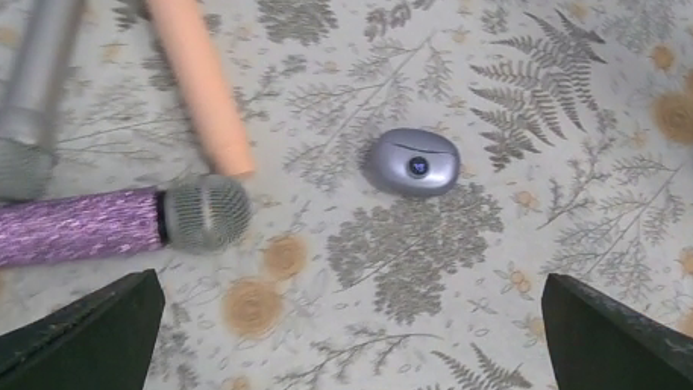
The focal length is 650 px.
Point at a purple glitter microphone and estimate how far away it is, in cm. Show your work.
Pixel: (0, 234)
Edge pixels: (44, 201), (52, 263)
Span in pixels = √((52 - 44)² + (263 - 201)²) = 63 px
True span ≈ 3.9 cm
Distance = focal length × true span / span in pixels = 650 × 3.9 / 63 = 40.2 cm
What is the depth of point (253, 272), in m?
0.444
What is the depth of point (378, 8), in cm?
51.9
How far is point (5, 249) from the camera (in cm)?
39.9
